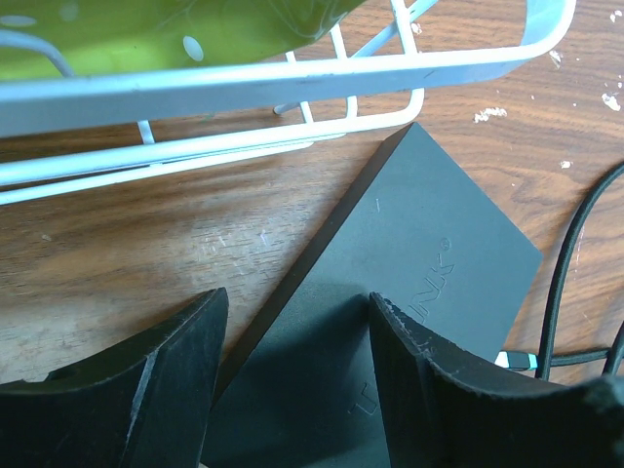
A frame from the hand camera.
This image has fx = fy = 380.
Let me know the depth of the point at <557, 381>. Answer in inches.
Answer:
8.8 in.
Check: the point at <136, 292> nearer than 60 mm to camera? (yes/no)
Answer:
No.
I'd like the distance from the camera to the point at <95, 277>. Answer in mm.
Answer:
138 mm.
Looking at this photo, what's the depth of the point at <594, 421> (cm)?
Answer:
3.8 cm.
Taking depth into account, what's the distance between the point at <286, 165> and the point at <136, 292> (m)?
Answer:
0.081 m.
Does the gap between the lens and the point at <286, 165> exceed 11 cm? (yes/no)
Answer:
Yes.
